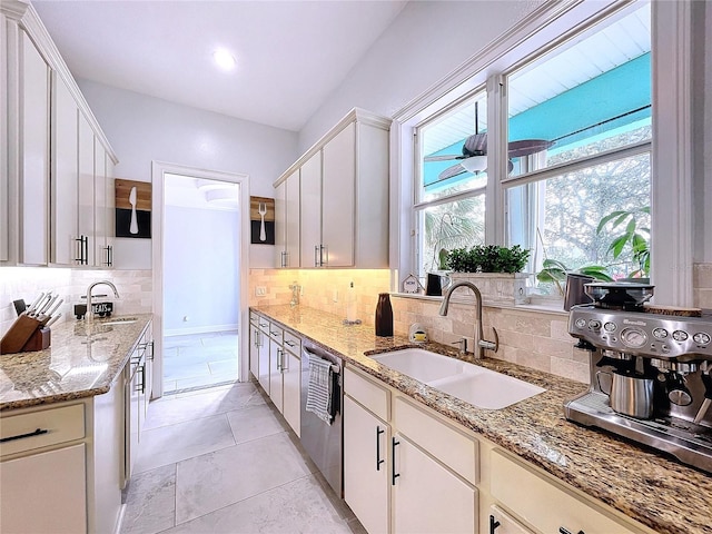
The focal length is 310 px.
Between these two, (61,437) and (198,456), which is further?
(198,456)

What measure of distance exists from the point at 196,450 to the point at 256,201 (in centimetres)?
258

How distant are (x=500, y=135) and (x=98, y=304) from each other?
3.59m

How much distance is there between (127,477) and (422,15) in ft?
11.2

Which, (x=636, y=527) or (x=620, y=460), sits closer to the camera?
(x=636, y=527)

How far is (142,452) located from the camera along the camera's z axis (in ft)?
7.52

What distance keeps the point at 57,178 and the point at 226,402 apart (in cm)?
241

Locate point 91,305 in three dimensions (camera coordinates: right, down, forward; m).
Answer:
(-2.36, 0.34, 2.75)

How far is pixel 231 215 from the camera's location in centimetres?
680

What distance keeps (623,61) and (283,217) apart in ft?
9.83

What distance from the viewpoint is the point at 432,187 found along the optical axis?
2125mm

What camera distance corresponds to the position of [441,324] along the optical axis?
1.83m

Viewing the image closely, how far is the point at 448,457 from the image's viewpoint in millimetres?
1013

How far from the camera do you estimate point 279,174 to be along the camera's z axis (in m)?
3.87

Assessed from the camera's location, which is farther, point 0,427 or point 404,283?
point 404,283

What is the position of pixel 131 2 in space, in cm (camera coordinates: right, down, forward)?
(-149, -176, 205)

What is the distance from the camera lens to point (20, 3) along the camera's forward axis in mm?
1260

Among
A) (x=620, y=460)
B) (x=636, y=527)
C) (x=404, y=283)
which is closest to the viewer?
(x=636, y=527)

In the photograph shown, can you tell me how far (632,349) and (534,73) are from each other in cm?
142

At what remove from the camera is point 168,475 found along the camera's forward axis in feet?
6.67

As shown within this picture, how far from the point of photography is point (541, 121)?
1514 millimetres

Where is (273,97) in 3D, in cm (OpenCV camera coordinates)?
(-86, -176, 319)

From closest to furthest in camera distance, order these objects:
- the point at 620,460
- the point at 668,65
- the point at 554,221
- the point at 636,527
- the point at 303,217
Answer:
1. the point at 636,527
2. the point at 620,460
3. the point at 668,65
4. the point at 554,221
5. the point at 303,217
